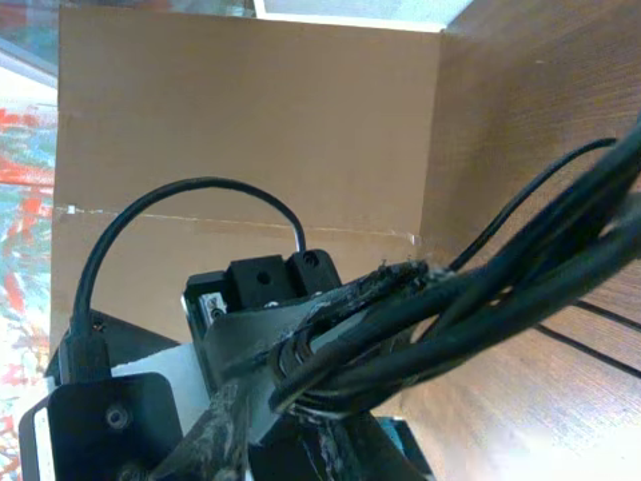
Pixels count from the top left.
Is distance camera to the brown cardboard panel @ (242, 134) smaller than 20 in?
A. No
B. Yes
A. No

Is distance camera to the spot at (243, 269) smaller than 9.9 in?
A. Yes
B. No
A. Yes

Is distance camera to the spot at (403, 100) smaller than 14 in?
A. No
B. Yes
A. No

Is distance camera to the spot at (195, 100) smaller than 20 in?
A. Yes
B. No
B. No

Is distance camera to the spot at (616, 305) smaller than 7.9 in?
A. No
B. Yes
A. No

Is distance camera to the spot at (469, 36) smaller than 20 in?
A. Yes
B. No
B. No

